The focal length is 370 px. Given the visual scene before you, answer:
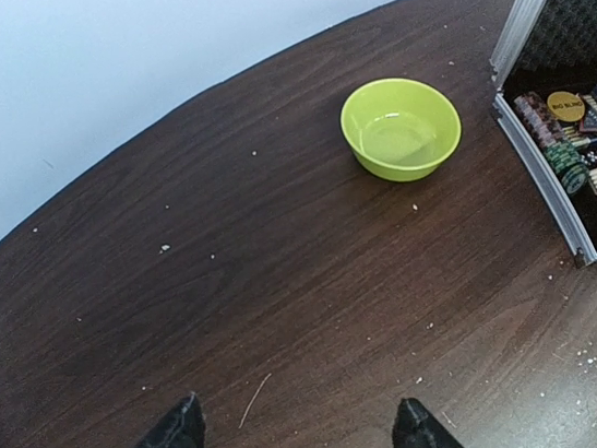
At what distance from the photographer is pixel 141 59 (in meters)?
0.38

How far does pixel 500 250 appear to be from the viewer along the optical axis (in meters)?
0.31

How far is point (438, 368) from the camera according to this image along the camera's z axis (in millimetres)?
276

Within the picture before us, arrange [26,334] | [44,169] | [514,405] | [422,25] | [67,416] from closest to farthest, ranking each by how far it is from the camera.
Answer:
1. [514,405]
2. [67,416]
3. [26,334]
4. [44,169]
5. [422,25]

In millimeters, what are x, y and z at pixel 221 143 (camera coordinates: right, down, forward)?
(-89, -92, 408)

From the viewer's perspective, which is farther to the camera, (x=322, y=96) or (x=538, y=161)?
(x=322, y=96)

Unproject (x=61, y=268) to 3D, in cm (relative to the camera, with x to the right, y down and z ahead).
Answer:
(-27.9, 5.1, 36.9)

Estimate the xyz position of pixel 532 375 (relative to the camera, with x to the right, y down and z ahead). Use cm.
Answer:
(20.4, 13.1, 25.7)

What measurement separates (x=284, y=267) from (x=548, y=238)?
0.26 metres

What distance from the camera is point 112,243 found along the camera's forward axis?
372mm

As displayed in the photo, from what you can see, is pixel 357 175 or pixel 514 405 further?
pixel 357 175

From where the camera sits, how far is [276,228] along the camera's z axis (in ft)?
1.15

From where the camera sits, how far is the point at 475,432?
0.25 metres

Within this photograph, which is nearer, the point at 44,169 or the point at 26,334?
the point at 26,334

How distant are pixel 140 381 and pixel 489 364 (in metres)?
0.32

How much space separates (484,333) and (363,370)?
4.32 inches

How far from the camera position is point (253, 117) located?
419 millimetres

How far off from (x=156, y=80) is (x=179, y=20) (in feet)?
0.27

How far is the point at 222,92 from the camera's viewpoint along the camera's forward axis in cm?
44.7

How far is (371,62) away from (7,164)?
1.576 feet

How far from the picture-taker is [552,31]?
0.931 feet

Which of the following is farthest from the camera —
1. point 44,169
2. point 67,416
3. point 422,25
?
point 422,25

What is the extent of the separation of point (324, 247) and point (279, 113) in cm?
17.7
